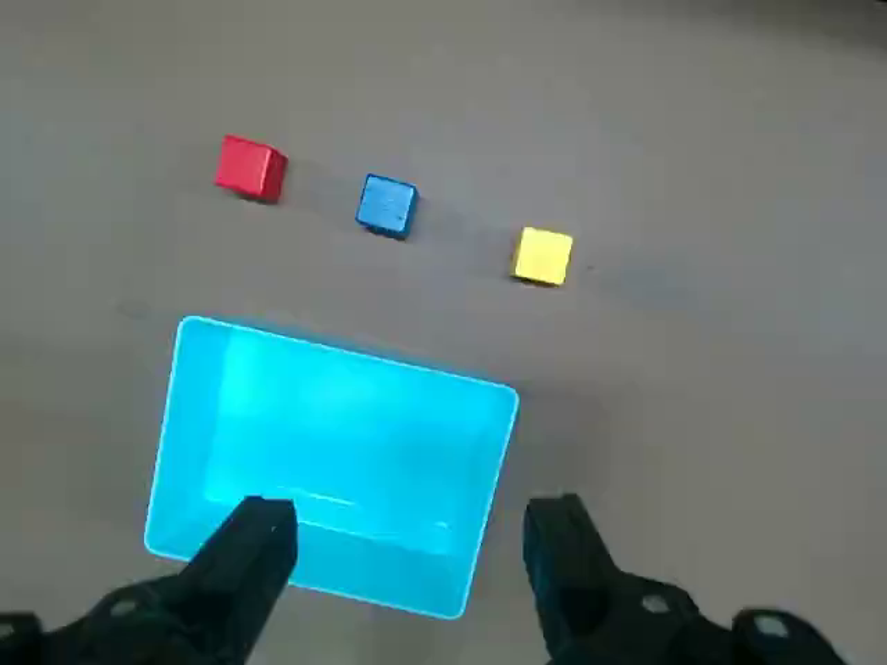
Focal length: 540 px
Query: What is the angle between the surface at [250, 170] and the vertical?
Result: 89°
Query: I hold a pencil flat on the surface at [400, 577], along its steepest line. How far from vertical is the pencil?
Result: 4°
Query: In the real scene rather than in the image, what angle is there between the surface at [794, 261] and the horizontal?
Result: 0°
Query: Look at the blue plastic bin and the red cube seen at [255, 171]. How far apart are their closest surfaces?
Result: 123 millimetres
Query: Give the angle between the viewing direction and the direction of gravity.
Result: 7°
